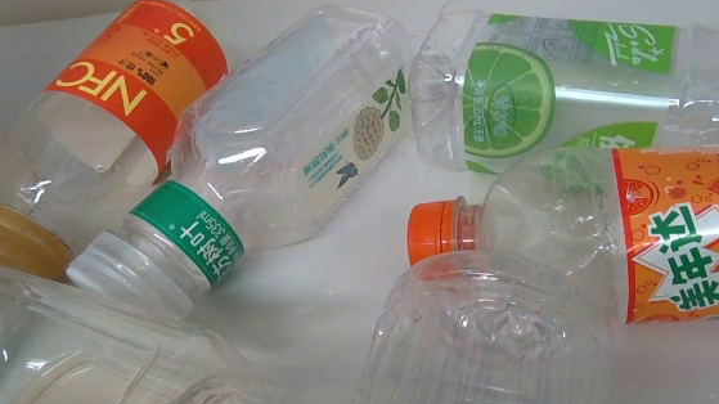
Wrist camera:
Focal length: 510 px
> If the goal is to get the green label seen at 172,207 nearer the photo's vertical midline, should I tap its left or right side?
Left.
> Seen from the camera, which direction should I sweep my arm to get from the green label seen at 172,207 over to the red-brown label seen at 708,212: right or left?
Right.
